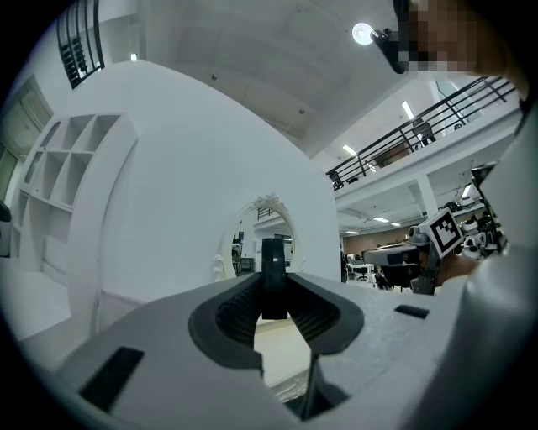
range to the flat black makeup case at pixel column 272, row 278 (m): 0.10
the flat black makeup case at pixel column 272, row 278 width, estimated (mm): 19
